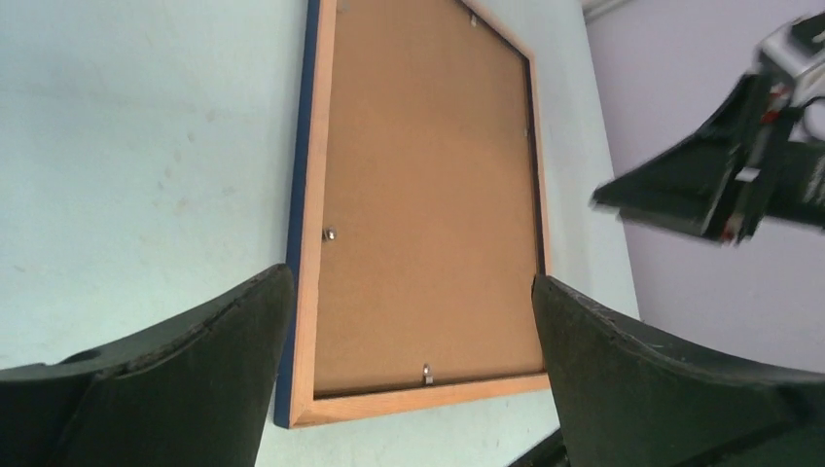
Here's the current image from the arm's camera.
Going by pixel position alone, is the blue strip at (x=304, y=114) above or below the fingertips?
above
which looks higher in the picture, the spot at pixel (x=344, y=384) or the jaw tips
the jaw tips
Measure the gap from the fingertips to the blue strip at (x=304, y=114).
0.199 meters
